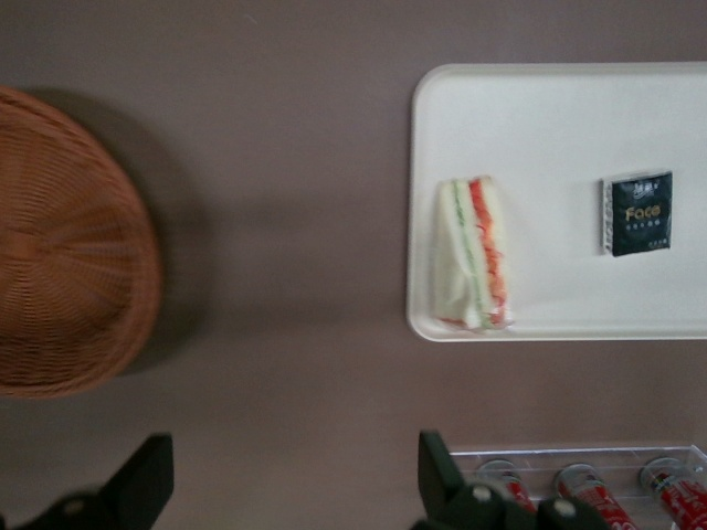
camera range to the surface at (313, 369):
477 mm
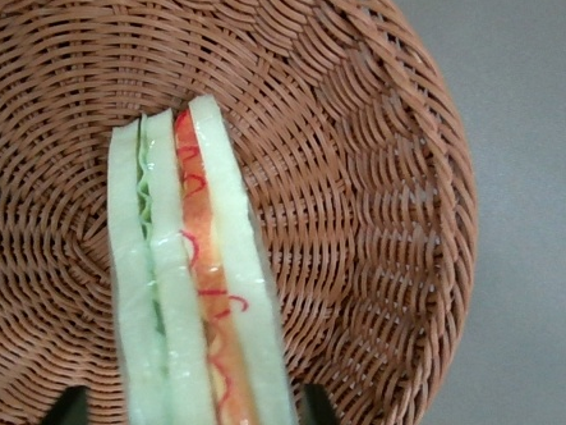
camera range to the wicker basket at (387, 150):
213 mm
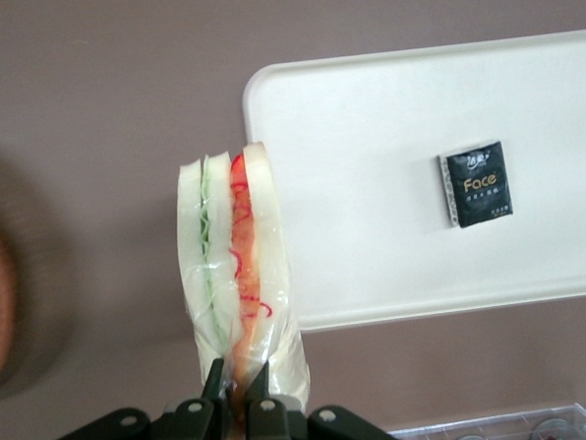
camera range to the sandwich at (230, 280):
151 mm
